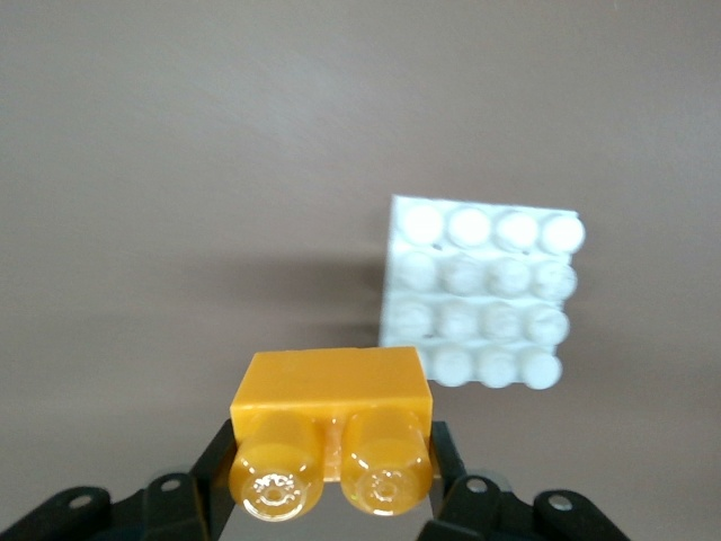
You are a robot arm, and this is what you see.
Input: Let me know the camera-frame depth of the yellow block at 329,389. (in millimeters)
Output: 139 millimeters.
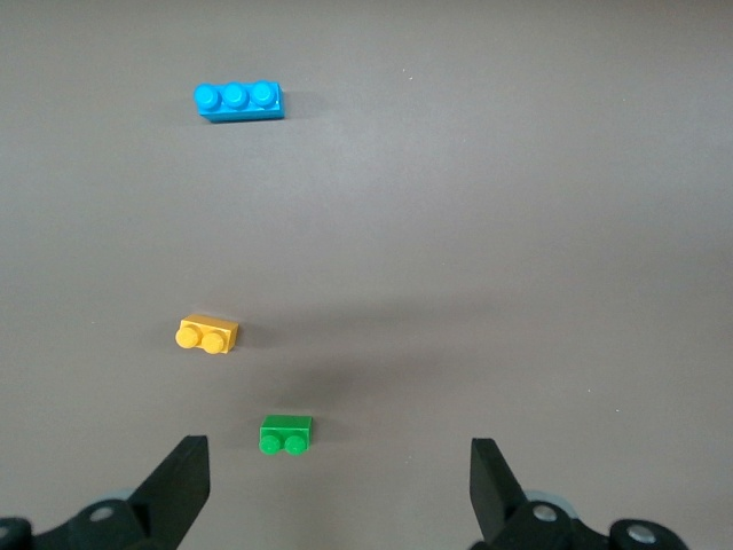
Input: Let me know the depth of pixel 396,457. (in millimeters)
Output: 621 millimeters.
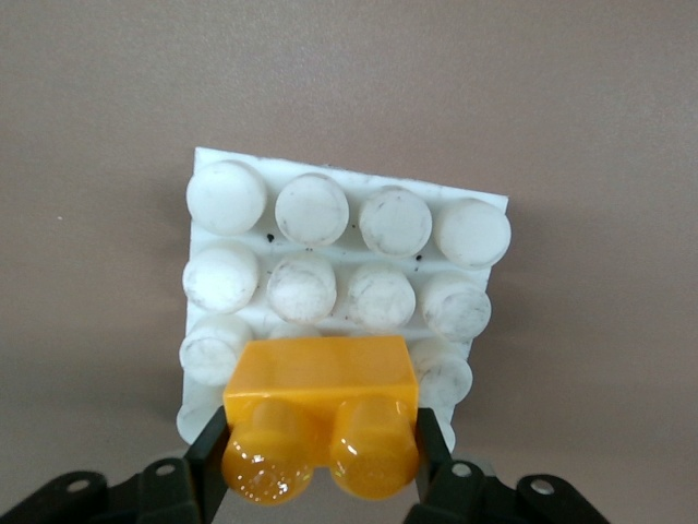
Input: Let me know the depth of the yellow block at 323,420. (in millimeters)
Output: 136 millimeters.
